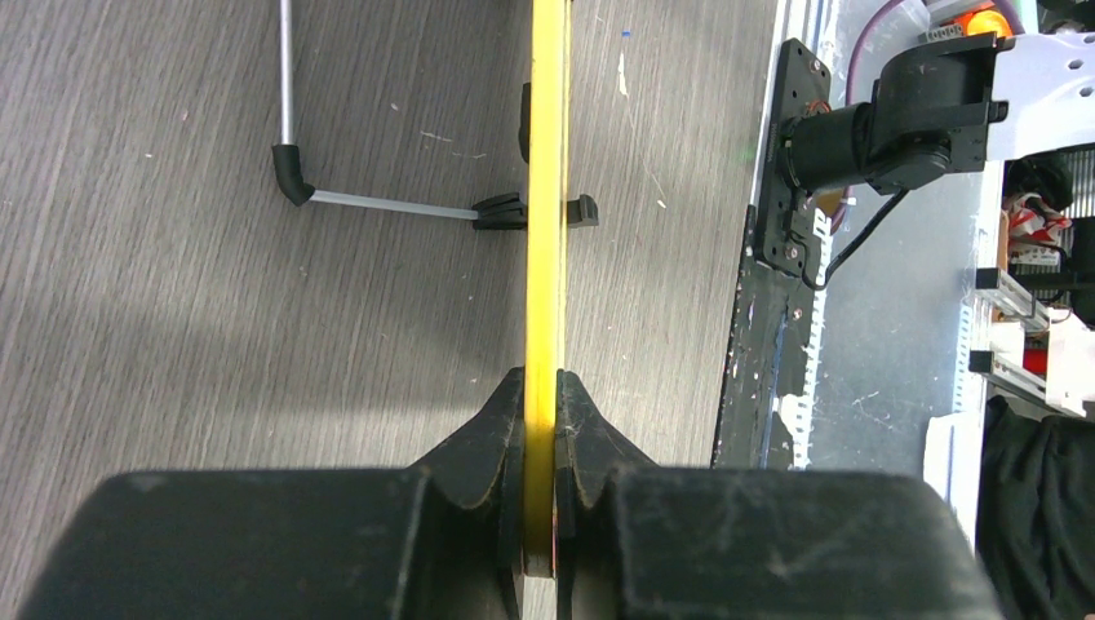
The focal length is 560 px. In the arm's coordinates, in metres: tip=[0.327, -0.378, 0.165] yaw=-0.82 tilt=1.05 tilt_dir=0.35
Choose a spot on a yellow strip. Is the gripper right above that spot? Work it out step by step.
Yellow strip: at (545, 300)
Spot straight below the gripper: (370, 364)
Gap right in the image ≈ -0.025 m, ignoring height (the point only appears right of the landing spot because of the viewpoint)
Gap up in the image ≈ 0.018 m
Image right, in the arm's axes = (cos(yaw), sin(yaw)) = (cos(-0.82), sin(-0.82)) = (0.682, -0.731)
Image up, in the arm's axes = (-sin(yaw), cos(yaw)) = (0.731, 0.682)
Move = gap right × image right + gap up × image up = -0.025 × (0.682, -0.731) + 0.018 × (0.731, 0.682) = (-0.004, 0.031) m
Goal = tip + move = (0.327, -0.378) + (-0.004, 0.031) = (0.323, -0.347) m
Distance to move = √((-0.004)² + 0.031²) = 0.031 m
Lined up (within 0.02 m)? 0.031 ≥ 0.02, so no
